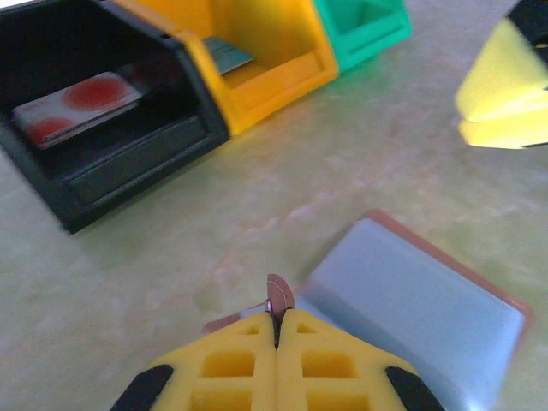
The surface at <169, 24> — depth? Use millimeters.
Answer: 230 millimeters
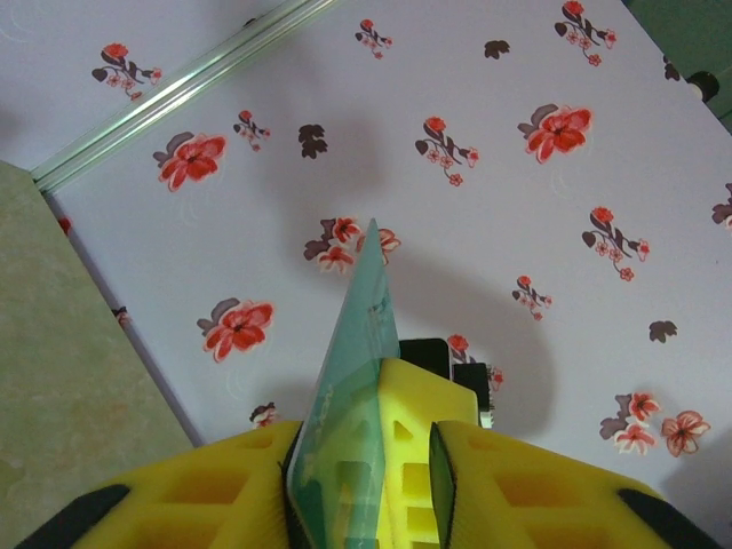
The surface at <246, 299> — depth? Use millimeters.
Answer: 685 millimeters
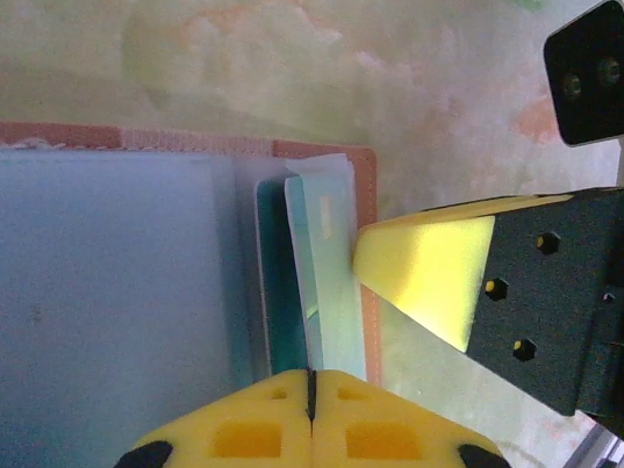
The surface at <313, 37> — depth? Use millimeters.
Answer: 140 millimeters
